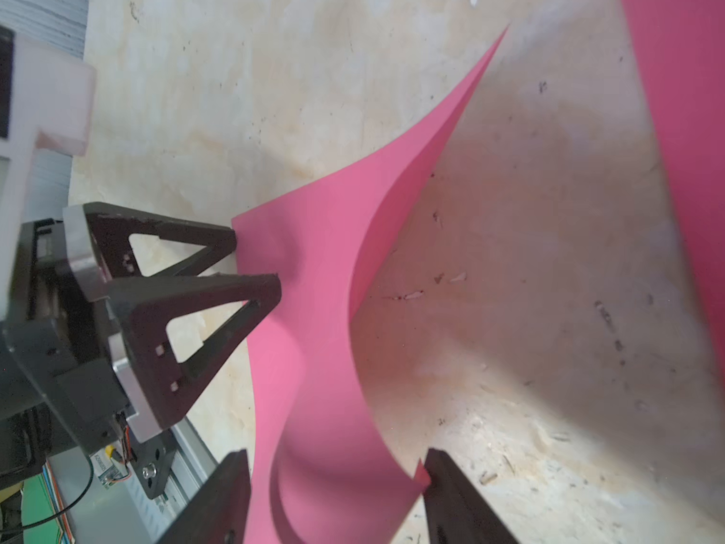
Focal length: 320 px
How far is the paper at x=714, y=24 from the end of the gripper fingers? Reply in plain English.
Answer: Something like 15.6 cm.
